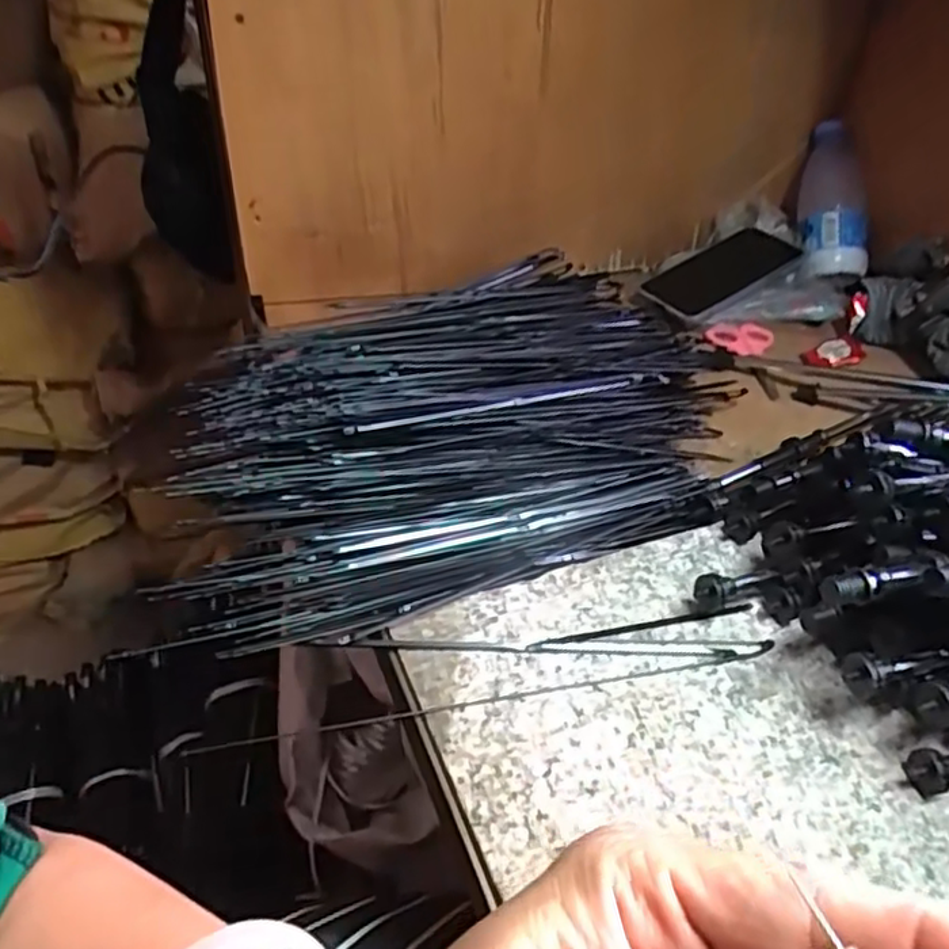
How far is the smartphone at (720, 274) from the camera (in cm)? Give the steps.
Edges: (663, 306), (783, 240)
Actual size across the line of sight ≈ 13.1 cm
Size in pixels = √((783 − 663)² + (306 − 240)²) = 137 px
Focal length ≈ 780 px
Depth = focal length × actual size ÷ size in pixels = 780 × 13.1 ÷ 137 = 74.6 cm
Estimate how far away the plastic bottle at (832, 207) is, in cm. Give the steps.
Edges: (832, 119), (832, 276)
Actual size across the line of sight ≈ 15.3 cm
Size in pixels = 276 − 119 = 157 px
Depth = focal length × actual size ÷ size in pixels = 780 × 15.3 ÷ 157 = 76.0 cm
